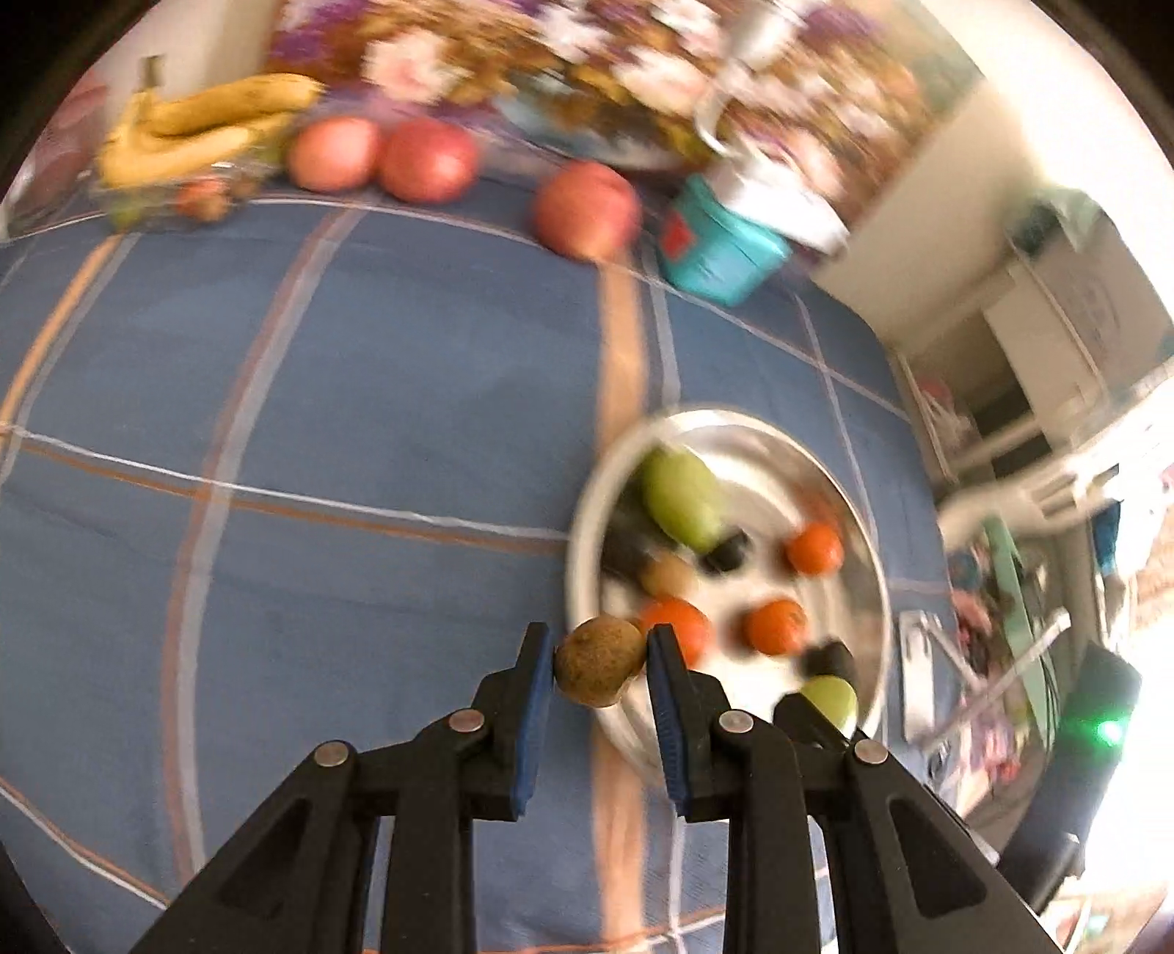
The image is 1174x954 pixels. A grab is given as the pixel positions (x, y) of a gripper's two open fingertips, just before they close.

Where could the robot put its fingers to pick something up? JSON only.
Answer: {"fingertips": [[757, 581], [772, 677]]}

